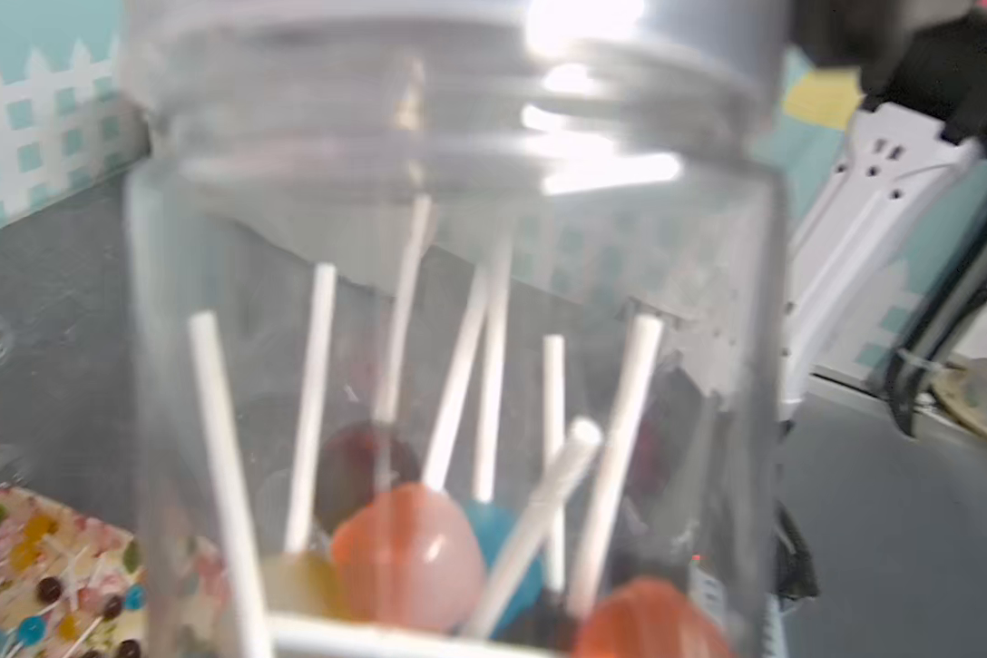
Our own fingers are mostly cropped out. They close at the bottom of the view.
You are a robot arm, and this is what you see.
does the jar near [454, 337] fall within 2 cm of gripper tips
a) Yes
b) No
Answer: b)
